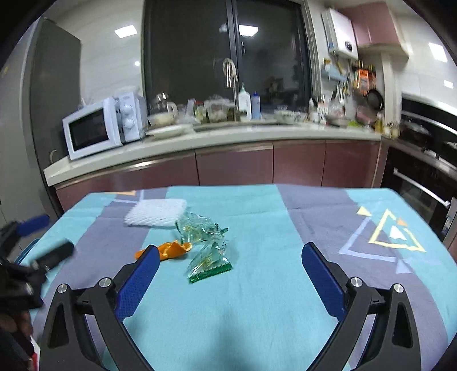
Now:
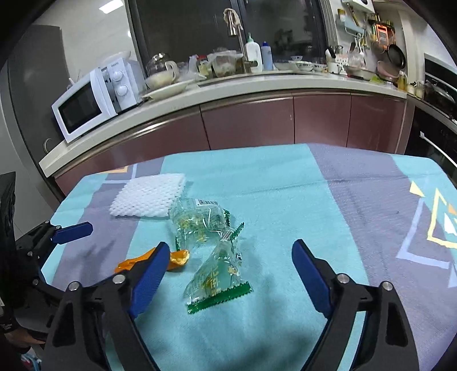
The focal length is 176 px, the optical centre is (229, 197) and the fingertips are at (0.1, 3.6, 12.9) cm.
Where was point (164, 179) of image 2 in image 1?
[169, 202]
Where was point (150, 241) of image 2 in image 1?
[158, 242]
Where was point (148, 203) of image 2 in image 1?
[158, 216]
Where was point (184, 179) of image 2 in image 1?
[185, 204]
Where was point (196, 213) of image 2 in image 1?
[198, 221]
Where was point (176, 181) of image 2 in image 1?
[179, 204]
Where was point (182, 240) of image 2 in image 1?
[186, 238]
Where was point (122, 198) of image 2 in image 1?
[136, 212]
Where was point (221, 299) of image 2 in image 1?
[213, 273]
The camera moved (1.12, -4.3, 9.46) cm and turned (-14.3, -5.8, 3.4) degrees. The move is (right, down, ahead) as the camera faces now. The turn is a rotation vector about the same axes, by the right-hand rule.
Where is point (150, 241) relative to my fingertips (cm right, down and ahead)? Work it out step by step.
In image 1: (158, 242)
Lens distortion: small
Corrected for the turn = (158, 242) rotated by (14.3, 5.8, -3.4) degrees = (181, 200)
Parallax in y = 200 - 241 = -41 px
Pixels from centre = 200 - 197 = 3 px
Depth = (focal length * move down - pixels from centre * move ahead) / parallax = (176 * (-4.3) - 3 * 9.46) / (-41) = (-756.8 - 28.38) / (-41) = -785.18 / (-41) = 19.2 cm
Right of the camera ≈ -9.7 cm
Down from the camera ≈ 5.3 cm
From the fingertips = (right, down, depth) - fingertips = (-9.7, 5.3, 19.2) - (0.1, 3.6, 12.9) = (-9.8, 1.7, 6.3) cm
Is that point where the fingertips would close? no
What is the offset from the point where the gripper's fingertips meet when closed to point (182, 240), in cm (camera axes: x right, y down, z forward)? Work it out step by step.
In image 1: (186, 238)
Lens distortion: small
Corrected for the turn = (186, 238) rotated by (14.3, 5.8, -3.4) degrees = (207, 195)
Parallax in y = 195 - 240 = -45 px
Pixels from centre = 195 - 197 = -2 px
Depth = (focal length * move down - pixels from centre * move ahead) / parallax = (176 * (-4.3) - (-2) * 9.46) / (-45) = (-756.8 - (-18.92)) / (-45) = -737.88 / (-45) = 16.4 cm
Right of the camera ≈ -4.7 cm
Down from the camera ≈ 4.1 cm
From the fingertips = (right, down, depth) - fingertips = (-4.7, 4.1, 16.4) - (0.1, 3.6, 12.9) = (-4.8, 0.5, 3.5) cm
Is that point where the fingertips would close? no
